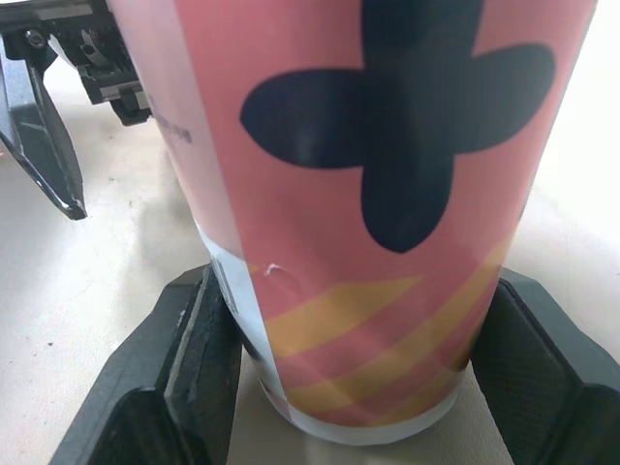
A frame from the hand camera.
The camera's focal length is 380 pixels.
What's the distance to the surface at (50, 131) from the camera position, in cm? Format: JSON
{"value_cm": 10.5}
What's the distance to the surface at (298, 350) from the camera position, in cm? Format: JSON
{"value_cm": 6.3}
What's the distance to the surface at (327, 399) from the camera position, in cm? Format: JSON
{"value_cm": 6.9}
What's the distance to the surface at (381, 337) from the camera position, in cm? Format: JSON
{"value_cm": 5.9}
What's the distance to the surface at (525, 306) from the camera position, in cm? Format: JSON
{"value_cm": 6.8}
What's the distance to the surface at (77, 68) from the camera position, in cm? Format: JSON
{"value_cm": 14.2}
